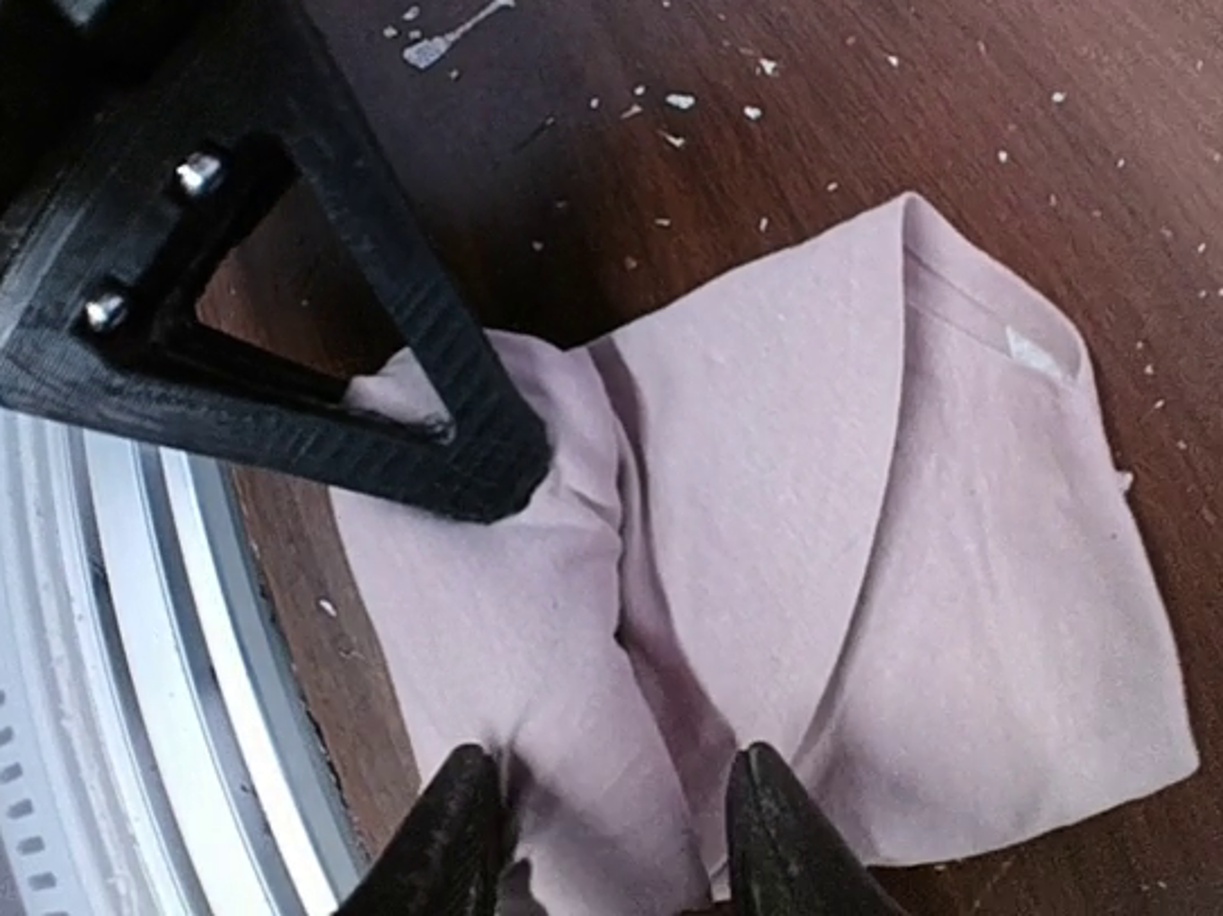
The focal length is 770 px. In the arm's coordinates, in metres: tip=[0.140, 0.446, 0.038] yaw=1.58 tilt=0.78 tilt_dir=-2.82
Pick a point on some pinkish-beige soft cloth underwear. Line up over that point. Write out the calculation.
Pinkish-beige soft cloth underwear: at (829, 531)
Spot straight below the gripper: (630, 769)
Offset right in the picture ≈ 0.029 m
Offset up in the picture ≈ 0.035 m
Picture right, in the arm's axes = (cos(yaw), sin(yaw)) = (cos(1.58), sin(1.58)) = (-0.009, 1.000)
Picture up, in the arm's axes = (-sin(yaw), cos(yaw)) = (-1.000, -0.009)
Move = offset right * picture right + offset up * picture up = 0.029 * (-0.009, 1.000) + 0.035 * (-1.000, -0.009) = (-0.035, 0.029) m
Target = tip + move = (0.140, 0.446) + (-0.035, 0.029) = (0.105, 0.475) m
Length of the move = sqrt((-0.035)^2 + 0.029^2) = 0.045 m
Lined up before the move (within 0.02 m)? 0.045 >= 0.02, so no
